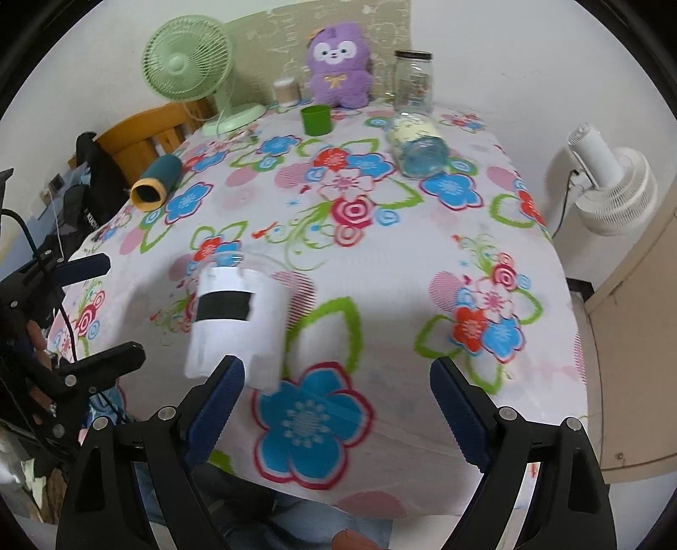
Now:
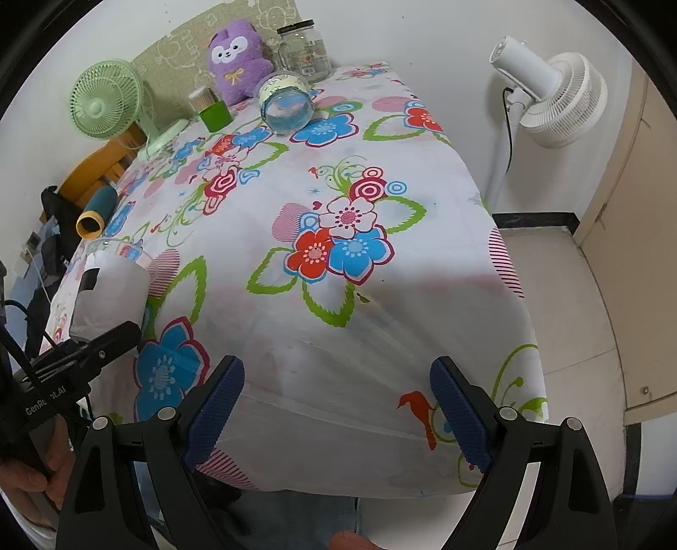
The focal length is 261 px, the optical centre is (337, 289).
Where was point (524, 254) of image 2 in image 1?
hidden
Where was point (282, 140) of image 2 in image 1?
[410, 183]
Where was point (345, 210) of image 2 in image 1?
[490, 293]
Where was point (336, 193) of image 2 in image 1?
[481, 273]
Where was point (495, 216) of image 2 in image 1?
hidden
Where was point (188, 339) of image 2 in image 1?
[345, 388]
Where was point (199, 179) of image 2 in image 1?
[316, 193]
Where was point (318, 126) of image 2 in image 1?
[444, 182]
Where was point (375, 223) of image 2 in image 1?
[512, 312]
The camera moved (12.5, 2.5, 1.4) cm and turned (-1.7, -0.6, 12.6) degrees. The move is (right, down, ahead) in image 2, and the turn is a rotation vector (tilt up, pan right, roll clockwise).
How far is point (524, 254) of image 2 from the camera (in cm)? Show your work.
Same point in image 1: hidden, so can't triangulate
Depth ≈ 88.5 cm
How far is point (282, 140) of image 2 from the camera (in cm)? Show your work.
Same point in image 1: (410, 183)
Lens distortion: too large to triangulate
Depth ≈ 26.6 cm
